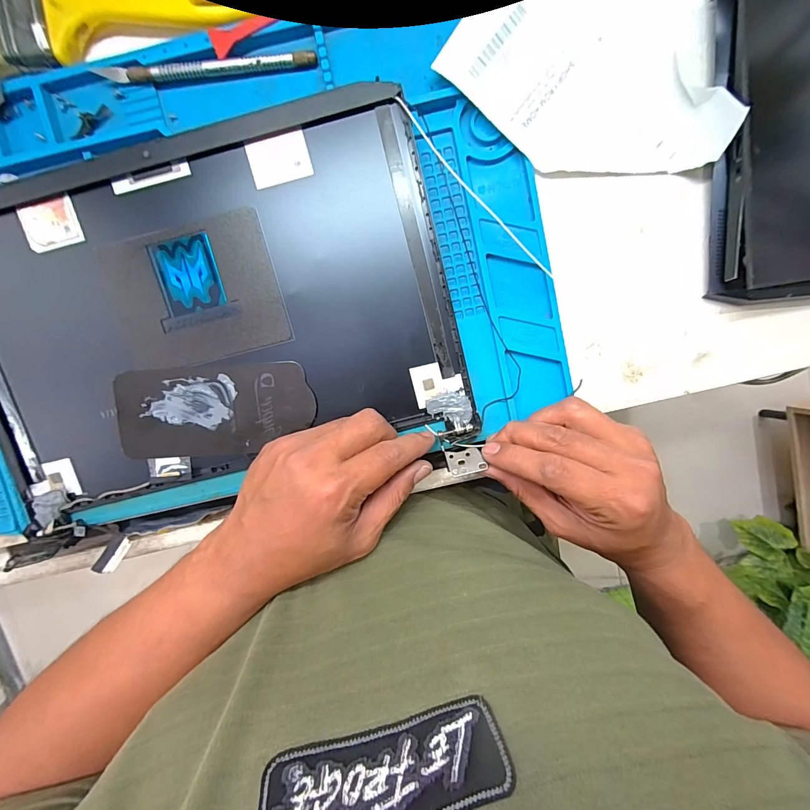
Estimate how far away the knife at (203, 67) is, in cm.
25.4
